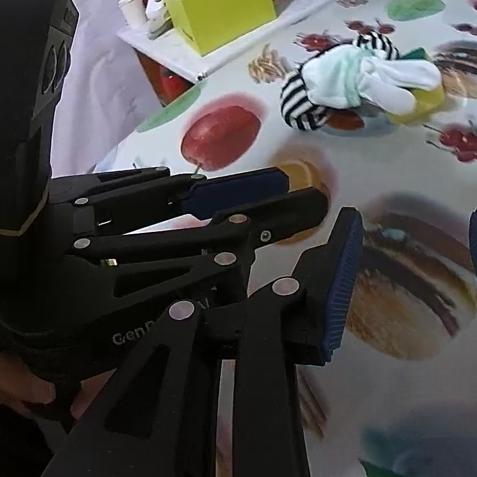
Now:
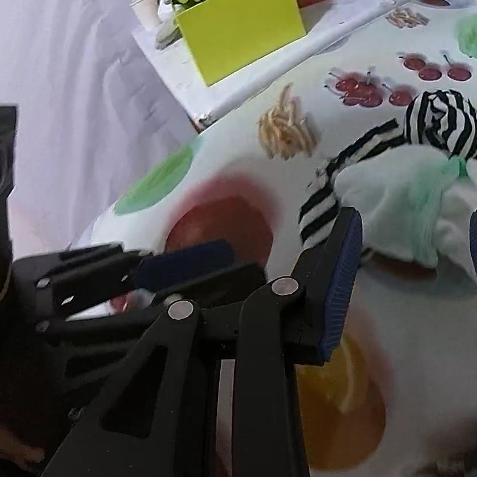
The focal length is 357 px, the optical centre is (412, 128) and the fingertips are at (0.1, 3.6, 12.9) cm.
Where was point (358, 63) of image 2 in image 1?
[316, 28]
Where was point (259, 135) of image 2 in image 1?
[249, 72]
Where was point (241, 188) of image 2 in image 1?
[238, 101]
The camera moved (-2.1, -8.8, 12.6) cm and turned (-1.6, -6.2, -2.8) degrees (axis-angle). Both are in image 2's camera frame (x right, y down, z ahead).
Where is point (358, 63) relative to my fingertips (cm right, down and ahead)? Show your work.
Same point in image 1: (316, 28)
Lens distortion: too large to triangulate
Depth by eye ≈ 32.7 cm
Right of the camera ≈ -5.0 cm
Down from the camera ≈ -6.1 cm
From the fingertips = (right, down, depth) − fingertips = (-5.0, -6.1, 32.7) − (0.1, 3.6, 12.9) = (-5.1, -9.7, 19.8) cm
Between the fingers? no
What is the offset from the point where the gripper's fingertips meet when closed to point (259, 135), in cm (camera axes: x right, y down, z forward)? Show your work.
Same point in image 1: (249, 72)
Lens distortion: too large to triangulate
Depth by eye ≈ 26.6 cm
Right of the camera ≈ -12.2 cm
Down from the camera ≈ 0.6 cm
From the fingertips = (right, down, depth) − fingertips = (-12.2, 0.6, 26.6) − (0.1, 3.6, 12.9) = (-12.3, -3.0, 13.7) cm
Between the fingers? no
